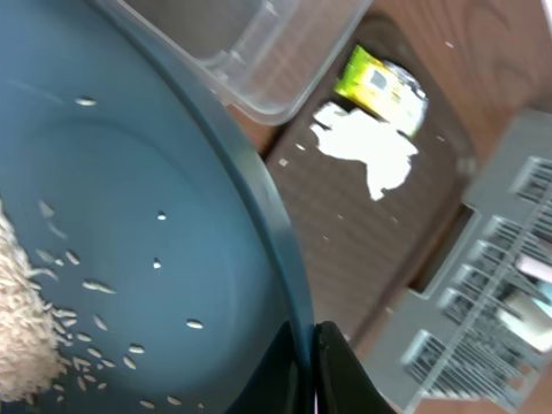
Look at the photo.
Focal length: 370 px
Input: Measure the surface at (521, 174) to the surface at (519, 381), straight line. [cm] Use a full sentence.
Output: The distance of the surface at (521, 174) from the surface at (519, 381) is about 60.5 centimetres.
Input: Could you estimate how far the surface at (521, 174) is from the camera (cm)? Use a full sentence.
Output: The depth of the surface at (521, 174) is 49.0 centimetres.
Input: what is distance of the surface at (9, 51) to the camera
[cm] Use a full sentence.
Output: The camera sees the surface at (9, 51) at a depth of 11.1 centimetres.
Input: Looking at this photo, what's the depth of the surface at (391, 234) (cm)? Use a full sentence.
Output: Looking through the camera, the surface at (391, 234) is about 48.2 centimetres away.
